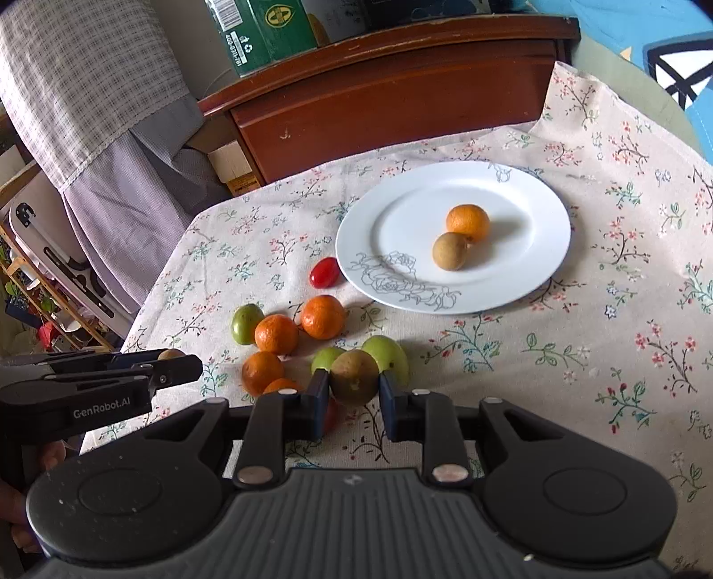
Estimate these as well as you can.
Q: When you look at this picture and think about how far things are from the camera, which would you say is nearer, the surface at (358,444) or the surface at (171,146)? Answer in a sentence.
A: Checking the surface at (358,444) against the surface at (171,146), the one with less depth is the surface at (358,444).
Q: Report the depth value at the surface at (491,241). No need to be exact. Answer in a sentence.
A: Looking through the camera, the surface at (491,241) is about 252 mm away.
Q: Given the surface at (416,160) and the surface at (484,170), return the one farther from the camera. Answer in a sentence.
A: Seen from the camera, of the surface at (416,160) and the surface at (484,170) the further one is the surface at (416,160).
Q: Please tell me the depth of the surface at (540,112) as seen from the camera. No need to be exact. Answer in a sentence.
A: The camera sees the surface at (540,112) at a depth of 329 mm.
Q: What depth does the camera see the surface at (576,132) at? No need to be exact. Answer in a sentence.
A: From the lens, the surface at (576,132) is about 293 mm away.
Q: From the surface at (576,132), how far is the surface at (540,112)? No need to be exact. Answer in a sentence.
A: The segment joining the surface at (576,132) and the surface at (540,112) has a length of 60 mm.
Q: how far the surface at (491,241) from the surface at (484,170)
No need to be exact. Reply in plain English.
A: Straight-line distance, the surface at (491,241) to the surface at (484,170): 106 mm.
